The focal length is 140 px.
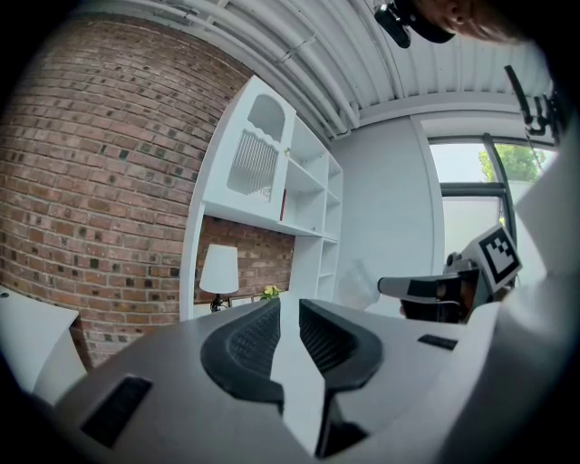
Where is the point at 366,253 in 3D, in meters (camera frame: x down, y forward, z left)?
(0.214, 1.192, -0.733)

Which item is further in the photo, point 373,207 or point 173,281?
point 373,207

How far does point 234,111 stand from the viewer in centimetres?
38.7

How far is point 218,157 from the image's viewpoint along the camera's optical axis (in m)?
0.370

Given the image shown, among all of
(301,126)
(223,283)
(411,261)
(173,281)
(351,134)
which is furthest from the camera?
(351,134)

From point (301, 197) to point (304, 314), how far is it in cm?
99.0

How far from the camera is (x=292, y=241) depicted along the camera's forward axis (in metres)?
1.128

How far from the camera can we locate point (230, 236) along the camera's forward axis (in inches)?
29.06

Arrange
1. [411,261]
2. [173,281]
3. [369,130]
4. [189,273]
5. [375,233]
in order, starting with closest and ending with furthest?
[189,273]
[173,281]
[411,261]
[375,233]
[369,130]

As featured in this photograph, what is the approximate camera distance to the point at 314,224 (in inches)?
35.93

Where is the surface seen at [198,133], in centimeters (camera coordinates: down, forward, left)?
(-52.3, 56.2, 49.0)

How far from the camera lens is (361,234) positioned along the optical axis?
1.262 meters

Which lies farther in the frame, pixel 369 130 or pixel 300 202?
pixel 369 130

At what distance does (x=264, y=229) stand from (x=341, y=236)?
0.862m

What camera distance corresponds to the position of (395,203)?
43.28 inches

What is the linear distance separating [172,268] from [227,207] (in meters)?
0.445

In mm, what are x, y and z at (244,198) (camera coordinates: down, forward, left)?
(-109, 449, 154)

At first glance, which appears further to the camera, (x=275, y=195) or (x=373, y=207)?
(x=373, y=207)

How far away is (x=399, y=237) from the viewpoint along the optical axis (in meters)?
1.032

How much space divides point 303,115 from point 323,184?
1.077m

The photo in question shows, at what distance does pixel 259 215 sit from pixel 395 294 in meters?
0.454

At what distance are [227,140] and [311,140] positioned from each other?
674 millimetres

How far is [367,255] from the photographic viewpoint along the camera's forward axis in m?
1.184
